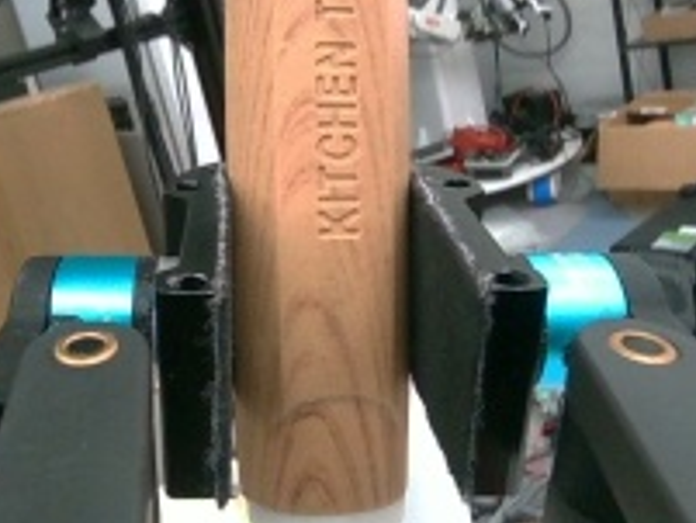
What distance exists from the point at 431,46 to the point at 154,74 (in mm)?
1724

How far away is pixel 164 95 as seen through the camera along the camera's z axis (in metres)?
1.383

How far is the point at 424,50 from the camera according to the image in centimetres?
289.6

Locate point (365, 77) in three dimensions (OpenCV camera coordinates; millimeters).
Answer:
(2, -23, 96)

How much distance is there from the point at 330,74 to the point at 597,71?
3.249m

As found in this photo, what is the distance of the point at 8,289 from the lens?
1806mm

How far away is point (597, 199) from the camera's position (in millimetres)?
2815

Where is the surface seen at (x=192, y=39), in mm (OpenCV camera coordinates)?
(-280, -399, 1305)

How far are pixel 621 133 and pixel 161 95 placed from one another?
1.686 m

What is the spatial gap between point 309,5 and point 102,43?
120.2cm

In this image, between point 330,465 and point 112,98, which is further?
point 112,98

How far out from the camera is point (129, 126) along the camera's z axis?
2112 millimetres

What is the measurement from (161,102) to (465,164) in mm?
1668

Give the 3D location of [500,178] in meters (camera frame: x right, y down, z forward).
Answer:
(0.537, -0.306, 2.810)

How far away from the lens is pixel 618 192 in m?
2.614

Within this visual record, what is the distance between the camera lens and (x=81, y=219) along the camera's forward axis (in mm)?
1915

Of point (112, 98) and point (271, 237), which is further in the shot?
point (112, 98)

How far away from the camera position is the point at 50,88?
2.044 metres

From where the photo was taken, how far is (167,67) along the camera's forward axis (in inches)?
53.41
